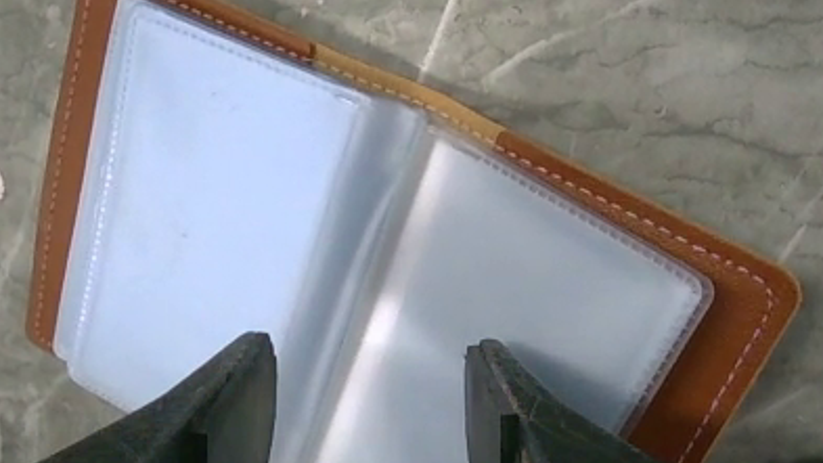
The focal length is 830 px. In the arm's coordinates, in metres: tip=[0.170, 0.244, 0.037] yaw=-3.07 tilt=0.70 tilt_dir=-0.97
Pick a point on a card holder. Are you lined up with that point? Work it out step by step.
Card holder: pixel (248, 177)
Spot straight below the gripper: (419, 315)
Gap right in the picture ≈ -0.037 m
Gap up in the picture ≈ 0.026 m
Picture right, in the arm's axes = (cos(yaw), sin(yaw)) = (cos(-3.07), sin(-3.07)) = (-0.997, -0.072)
Picture up, in the arm's axes = (-sin(yaw), cos(yaw)) = (0.072, -0.997)
Move = gap right * picture right + gap up * picture up = -0.037 * (-0.997, -0.072) + 0.026 * (0.072, -0.997) = (0.039, -0.023) m
Target = tip + move = (0.170, 0.244) + (0.039, -0.023) = (0.209, 0.221) m
Length of the move = sqrt(0.039^2 + (-0.023)^2) = 0.045 m
Lined up (within 0.02 m)? 0.045 >= 0.02, so no
